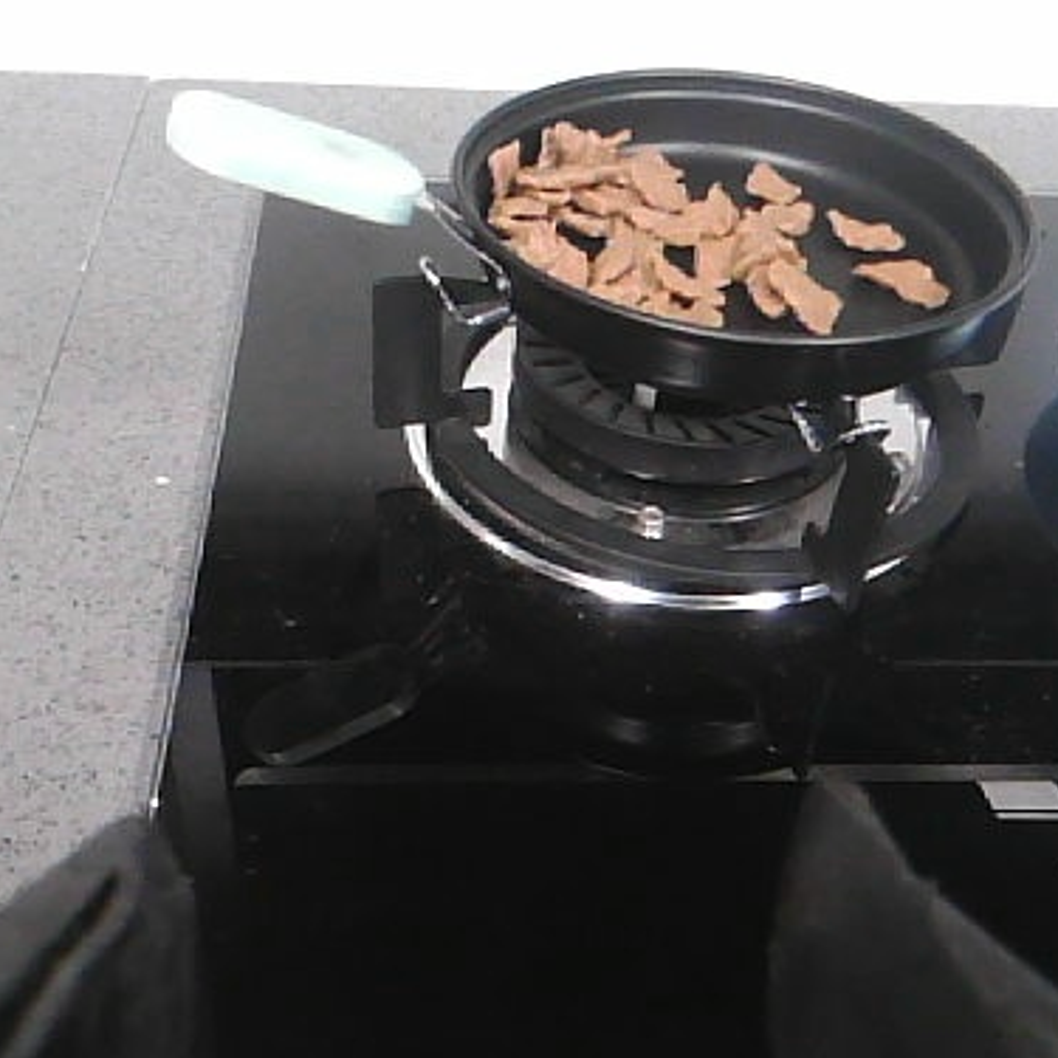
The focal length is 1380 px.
Q: Which object, the pale green handle or the meat at [909, 280], has more distance to the camera? Return JSON.
A: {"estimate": "meat"}
Q: Let me know the length of the pale green handle. Use cm. Return JSON.
A: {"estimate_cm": 6.3}
